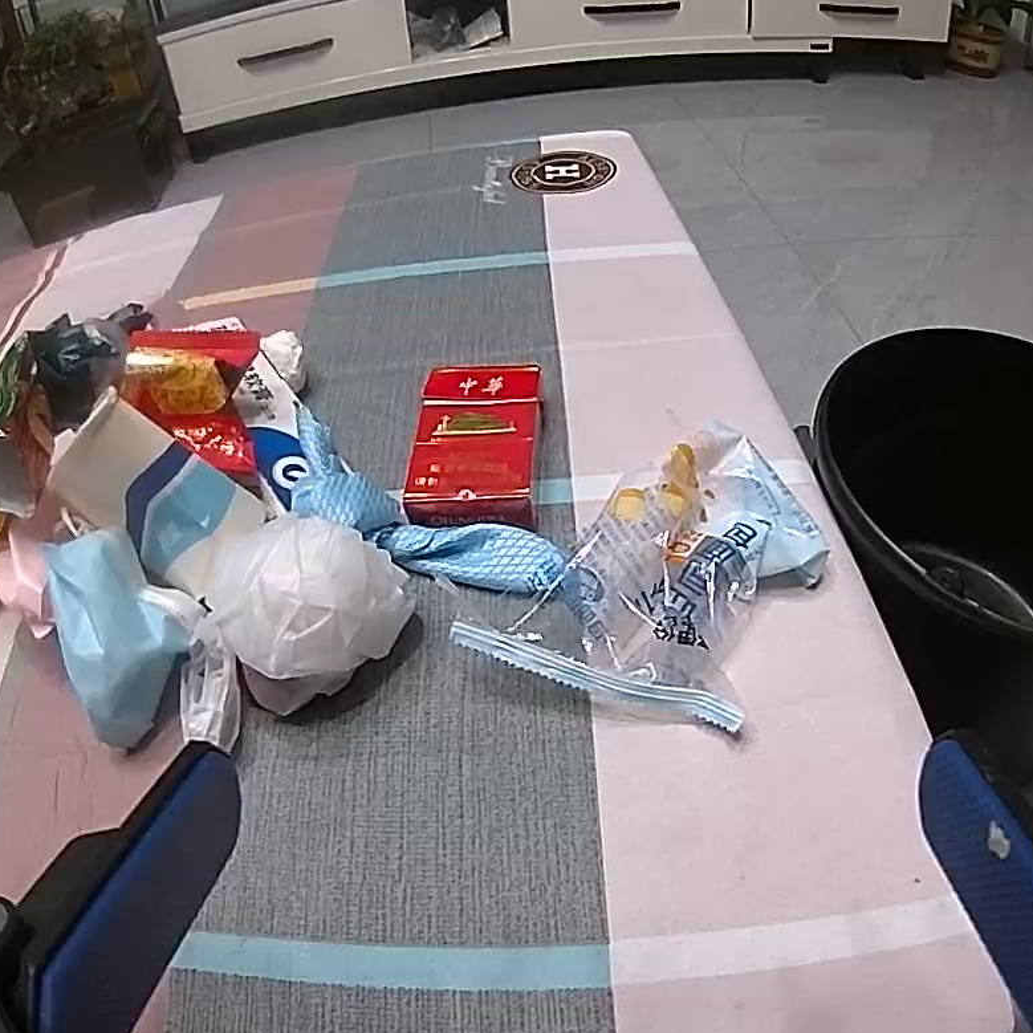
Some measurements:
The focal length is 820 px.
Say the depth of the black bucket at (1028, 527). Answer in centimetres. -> Roughly 48.5 centimetres.
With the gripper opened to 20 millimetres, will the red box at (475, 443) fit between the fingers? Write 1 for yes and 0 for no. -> 0
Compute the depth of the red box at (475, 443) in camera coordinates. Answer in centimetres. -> 36.6 centimetres.
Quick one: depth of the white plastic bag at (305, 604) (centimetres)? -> It's 26.7 centimetres away.
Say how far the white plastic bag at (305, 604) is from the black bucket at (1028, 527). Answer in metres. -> Roughly 0.445 metres in a straight line.
